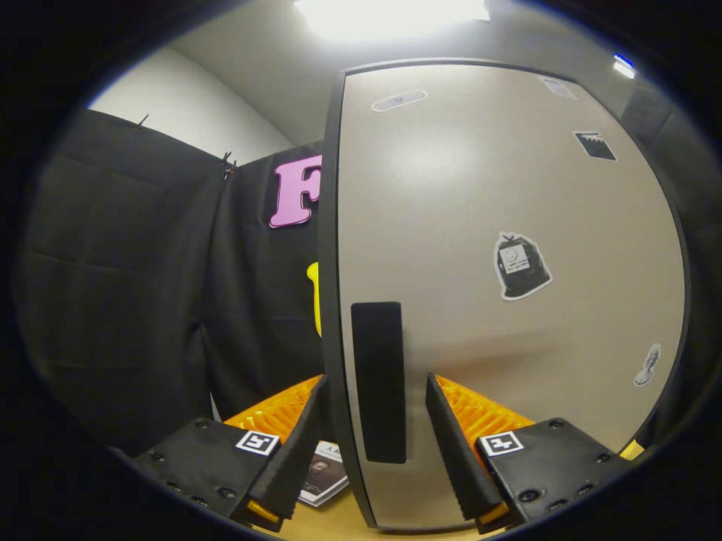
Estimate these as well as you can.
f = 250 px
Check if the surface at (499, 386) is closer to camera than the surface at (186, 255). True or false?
True.
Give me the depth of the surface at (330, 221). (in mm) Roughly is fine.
The camera is 199 millimetres from the surface at (330, 221).
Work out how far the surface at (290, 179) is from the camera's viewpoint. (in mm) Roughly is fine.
About 924 millimetres from the camera.
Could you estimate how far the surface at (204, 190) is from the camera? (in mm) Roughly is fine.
1018 millimetres.
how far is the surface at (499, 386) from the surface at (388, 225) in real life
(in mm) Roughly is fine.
I get 169 millimetres.
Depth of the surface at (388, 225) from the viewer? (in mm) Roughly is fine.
The camera is 187 millimetres from the surface at (388, 225).
